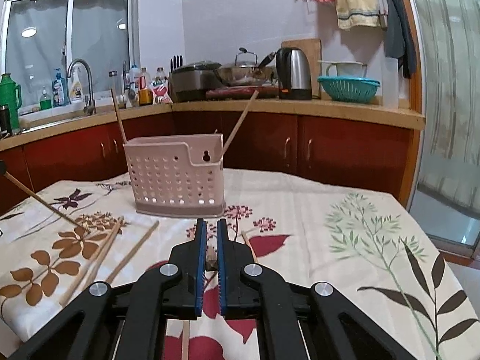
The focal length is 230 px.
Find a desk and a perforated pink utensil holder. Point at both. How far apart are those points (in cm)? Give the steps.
Desk: pixel (321, 227), depth ≈ 35.7 cm
Perforated pink utensil holder: pixel (175, 179), depth ≈ 40.8 cm
Difference in the image plane ≈ 27.4 cm
Depth difference = 40.8 - 35.7 = 5.1 cm
Straight-line distance = sqrt(difference in the image plane^2 + depth difference^2) = sqrt(27.4^2 + 5.1^2) = 27.9 cm
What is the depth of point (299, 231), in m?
0.355
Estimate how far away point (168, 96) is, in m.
1.406
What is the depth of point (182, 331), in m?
0.196
